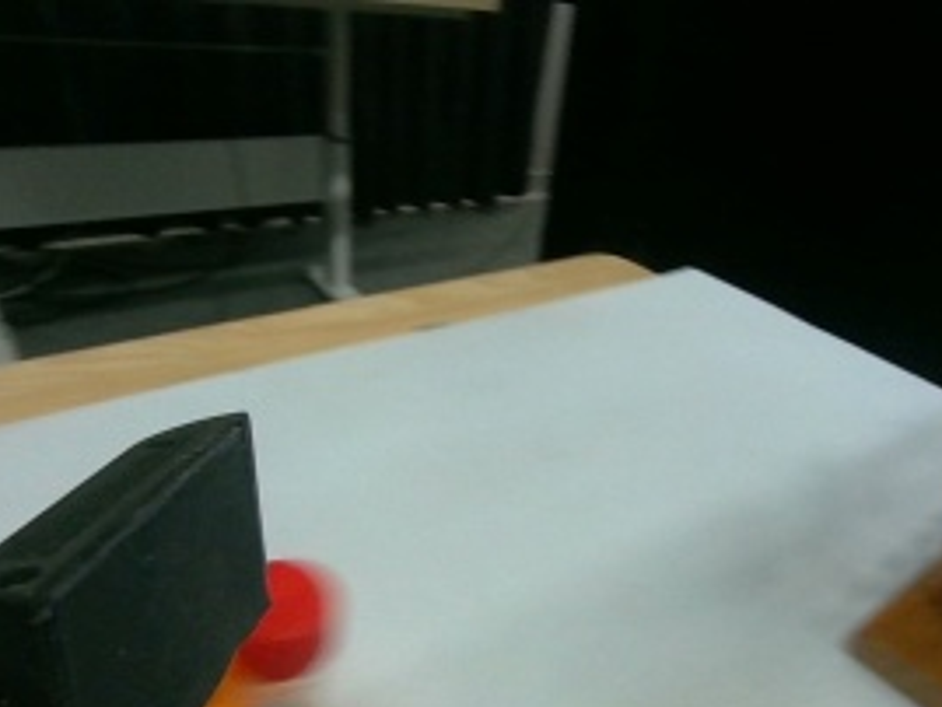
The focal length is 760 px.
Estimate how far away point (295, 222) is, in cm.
227.7
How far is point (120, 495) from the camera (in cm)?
7.1
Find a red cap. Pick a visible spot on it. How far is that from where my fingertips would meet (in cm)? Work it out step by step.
Where the fingertips would meet: at (604, 471), depth: about 11.4 cm
Red cap: at (278, 652), depth: about 13.3 cm
Forward = object depth - fingertip depth = 13.3 - 11.4 = 1.9 cm
Right of the fingertips: about -5.5 cm
Down from the fingertips: about 3.3 cm
Total distance = sqrt(forward^2 + right^2 + down^2) = sqrt(1.9^2 + (-5.5)^2 + 3.3^2) = 6.7 cm
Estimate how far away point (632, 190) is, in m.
1.402
